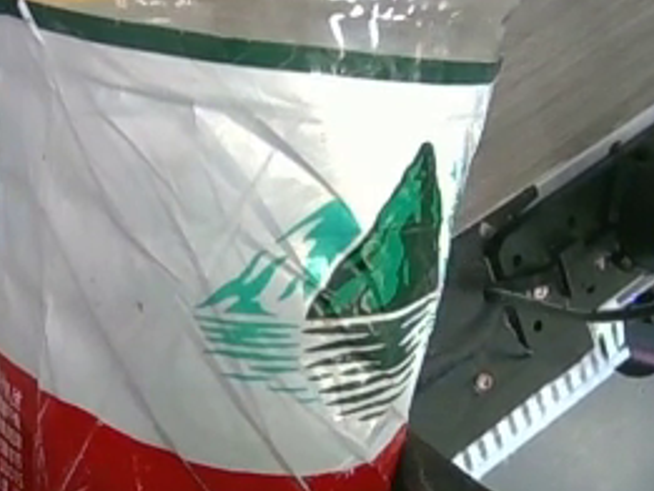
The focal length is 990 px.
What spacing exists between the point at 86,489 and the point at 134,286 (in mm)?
22

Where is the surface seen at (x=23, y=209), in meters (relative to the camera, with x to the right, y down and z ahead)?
(-0.028, -0.003, 0.088)

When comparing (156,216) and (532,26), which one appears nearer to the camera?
(156,216)

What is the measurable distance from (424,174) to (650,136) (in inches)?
19.54

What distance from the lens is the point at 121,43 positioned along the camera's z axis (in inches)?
3.19

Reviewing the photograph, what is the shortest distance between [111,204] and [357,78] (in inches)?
0.93

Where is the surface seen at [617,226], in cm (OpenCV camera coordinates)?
(15.1, -0.9, 54.5)

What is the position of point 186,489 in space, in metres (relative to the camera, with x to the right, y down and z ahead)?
(-0.014, 0.024, 0.093)

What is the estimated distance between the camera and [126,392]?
0.090 meters

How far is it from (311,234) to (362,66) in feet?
0.049

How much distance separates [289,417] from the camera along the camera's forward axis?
93mm

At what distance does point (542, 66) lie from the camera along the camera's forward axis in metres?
0.521

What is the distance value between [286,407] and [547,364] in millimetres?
475

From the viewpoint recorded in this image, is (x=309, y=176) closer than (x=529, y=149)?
Yes

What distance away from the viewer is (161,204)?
85mm

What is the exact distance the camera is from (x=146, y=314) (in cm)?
8.8

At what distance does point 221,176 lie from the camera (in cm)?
8.5

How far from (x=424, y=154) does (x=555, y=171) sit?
1.505 ft

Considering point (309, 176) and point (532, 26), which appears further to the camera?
point (532, 26)

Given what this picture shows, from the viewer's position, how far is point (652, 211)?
52.5cm

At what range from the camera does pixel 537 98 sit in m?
0.523
